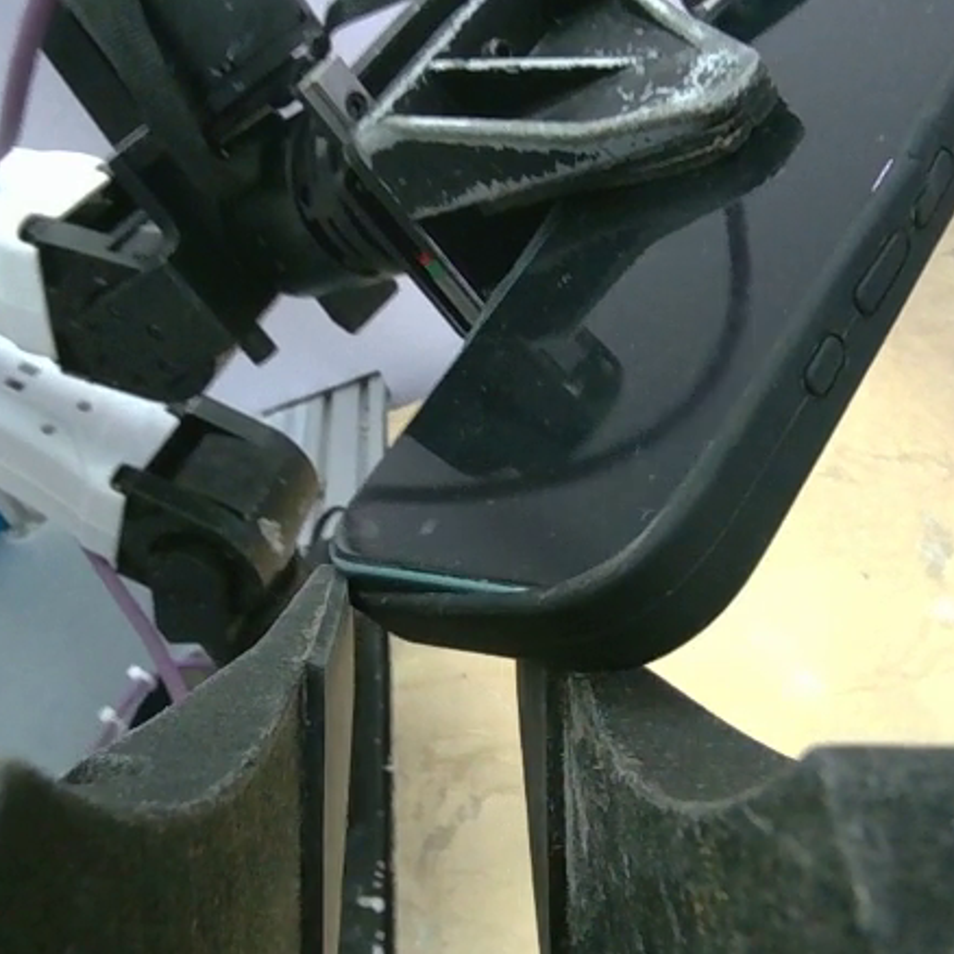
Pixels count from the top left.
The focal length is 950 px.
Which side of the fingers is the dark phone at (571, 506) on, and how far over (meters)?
Right by 0.015 m
